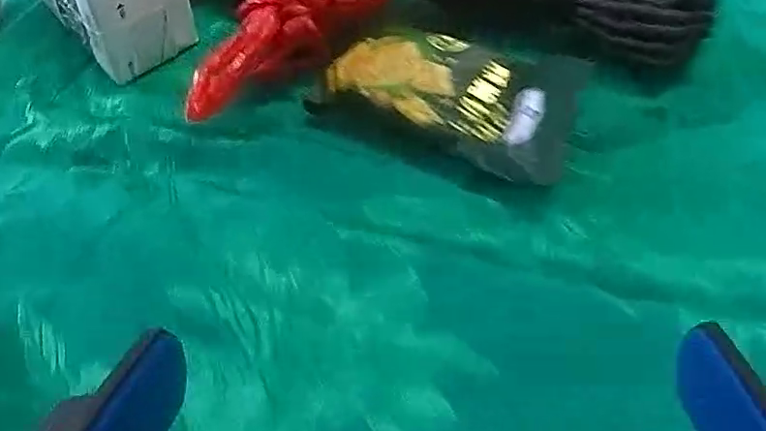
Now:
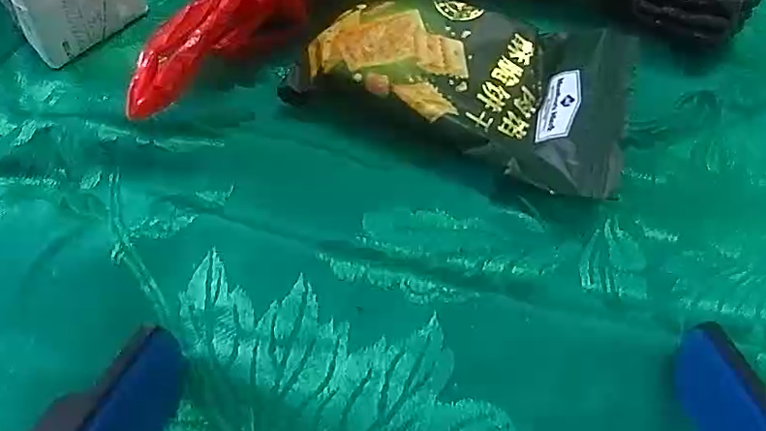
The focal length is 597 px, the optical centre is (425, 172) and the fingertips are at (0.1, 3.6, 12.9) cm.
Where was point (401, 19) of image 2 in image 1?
[401, 49]
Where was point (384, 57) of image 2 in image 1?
[387, 79]
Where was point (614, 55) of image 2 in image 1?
[570, 77]
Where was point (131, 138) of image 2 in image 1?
[185, 139]
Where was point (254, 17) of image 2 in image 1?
[285, 47]
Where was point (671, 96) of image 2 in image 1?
[625, 110]
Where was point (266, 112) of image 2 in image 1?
[293, 120]
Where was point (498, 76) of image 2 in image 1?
[474, 93]
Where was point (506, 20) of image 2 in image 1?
[487, 50]
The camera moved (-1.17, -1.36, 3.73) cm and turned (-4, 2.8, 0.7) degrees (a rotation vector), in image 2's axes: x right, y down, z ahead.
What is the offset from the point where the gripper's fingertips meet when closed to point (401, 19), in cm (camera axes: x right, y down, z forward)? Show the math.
Same point in image 1: (401, 49)
Lens distortion: small
With the camera's turn undone = (401, 49) rotated by (4, -2.8, -0.7) degrees = (369, 5)
Parallax in x = 369 - 401 = -32 px
Pixels from centre = 369 - 425 = -56 px
Depth = (focal length * move right - pixels from centre * move ahead) / parallax = (597 * (-1.17) - (-56) * 3.73) / (-32) = (-698.49 - (-208.88)) / (-32) = -489.61 / (-32) = 15.3 cm
Right of the camera = (x - centre x) * depth / focal length = (401 - 425) * 15.3 / 597 = -0.6 cm
Down from the camera = (y - centre y) * depth / focal length = (19 - 172) * 15.3 / 597 = -3.9 cm
From the fingertips = (right, down, depth) - fingertips = (-0.6, -3.9, 15.3) - (0.1, 3.6, 12.9) = (-0.7, -7.5, 2.4) cm
Would closing now pinch that exact spot? no
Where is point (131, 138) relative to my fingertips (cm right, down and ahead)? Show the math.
Same point in image 1: (185, 139)
Lens distortion: noticeable, but triangulation still works here
With the camera's turn undone = (185, 139) rotated by (4, -2.8, -0.7) degrees = (148, 99)
Parallax in y = 99 - 138 = -39 px
Pixels from centre = 99 - 172 = -73 px
Depth = (focal length * move down - pixels from centre * move ahead) / parallax = (597 * (-1.36) - (-73) * 3.73) / (-39) = (-811.92 - (-272.29)) / (-39) = -539.63 / (-39) = 13.8 cm
Right of the camera ~ -7.5 cm
Down from the camera ~ -0.9 cm
From the fingertips = (right, down, depth) - fingertips = (-7.5, -0.9, 13.8) - (0.1, 3.6, 12.9) = (-7.6, -4.5, 0.9) cm
Would closing now pinch that exact spot? no
